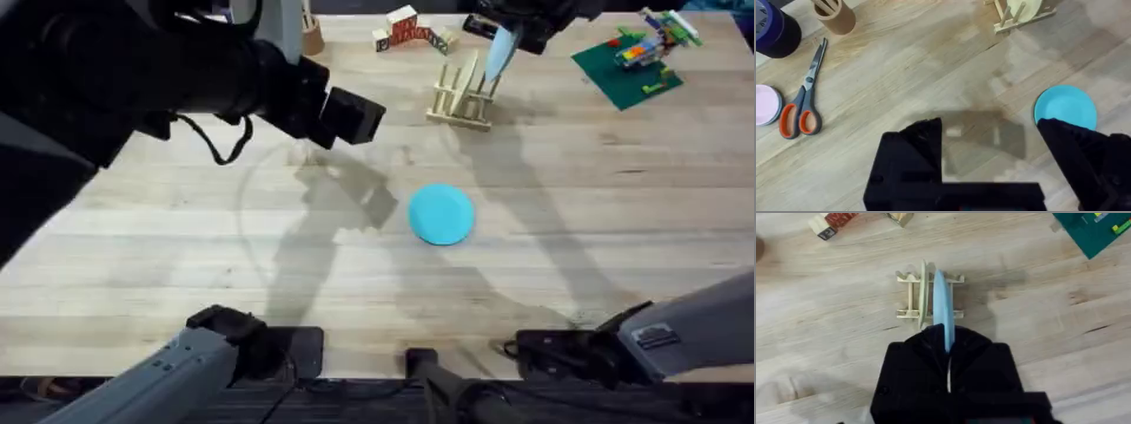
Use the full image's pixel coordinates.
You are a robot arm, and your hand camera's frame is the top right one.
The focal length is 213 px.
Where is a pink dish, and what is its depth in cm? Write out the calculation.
Pixel: (764, 104)
Endpoints: (768, 86), (768, 122)
Size in pixels = 122 - 86 = 36 px
Real size: about 7.1 cm
Depth = focal length * real size / size in pixels = 213 * 7.1 / 36 = 42.0 cm
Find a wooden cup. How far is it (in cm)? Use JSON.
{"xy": [835, 14], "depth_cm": 38.8}
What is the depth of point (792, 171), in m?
0.409
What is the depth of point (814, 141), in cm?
41.6
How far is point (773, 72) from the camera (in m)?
0.437
